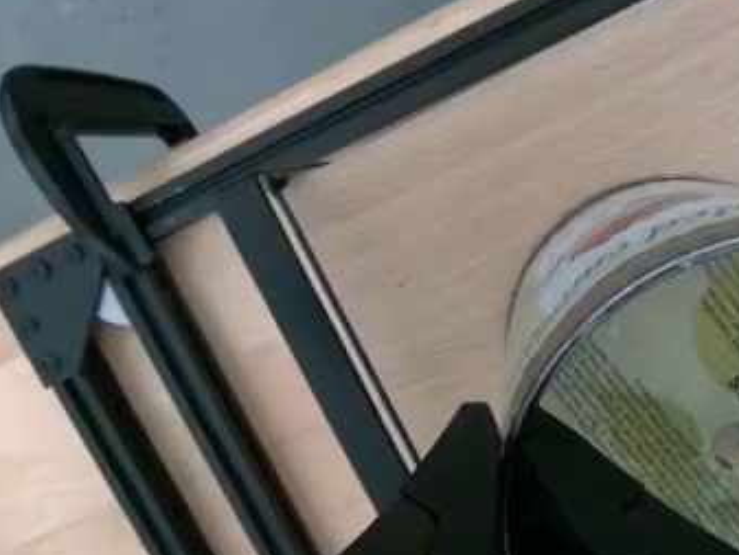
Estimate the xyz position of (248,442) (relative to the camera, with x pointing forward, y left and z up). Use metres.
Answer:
(0.349, 0.058, -0.081)

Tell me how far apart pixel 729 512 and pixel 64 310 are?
30.2cm

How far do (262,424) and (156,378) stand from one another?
2.22 inches

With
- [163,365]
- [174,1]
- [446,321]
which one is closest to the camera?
[446,321]

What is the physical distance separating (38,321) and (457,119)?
0.873 feet

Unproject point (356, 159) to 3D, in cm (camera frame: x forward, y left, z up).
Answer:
(15.9, 0.3, 2.6)

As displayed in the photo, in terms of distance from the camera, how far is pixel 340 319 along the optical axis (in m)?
0.171

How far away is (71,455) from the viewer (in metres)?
0.369

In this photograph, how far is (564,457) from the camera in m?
0.081

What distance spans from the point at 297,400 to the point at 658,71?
0.784 feet

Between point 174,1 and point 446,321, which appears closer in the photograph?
point 446,321

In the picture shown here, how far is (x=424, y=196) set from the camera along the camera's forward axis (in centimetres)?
15.7

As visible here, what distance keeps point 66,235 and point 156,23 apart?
766 millimetres

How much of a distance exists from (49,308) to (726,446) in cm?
30.7

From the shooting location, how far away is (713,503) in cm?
12.1

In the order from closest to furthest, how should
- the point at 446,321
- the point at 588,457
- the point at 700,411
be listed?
the point at 588,457 → the point at 700,411 → the point at 446,321

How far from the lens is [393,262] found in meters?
0.162

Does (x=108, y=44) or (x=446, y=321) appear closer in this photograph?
(x=446, y=321)

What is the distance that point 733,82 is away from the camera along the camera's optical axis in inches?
5.52

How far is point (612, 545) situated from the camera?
61 millimetres

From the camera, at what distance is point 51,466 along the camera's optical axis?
0.373 metres

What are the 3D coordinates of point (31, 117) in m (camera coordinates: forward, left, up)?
(0.291, 0.132, 0.063)

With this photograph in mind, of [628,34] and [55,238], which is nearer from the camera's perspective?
[628,34]
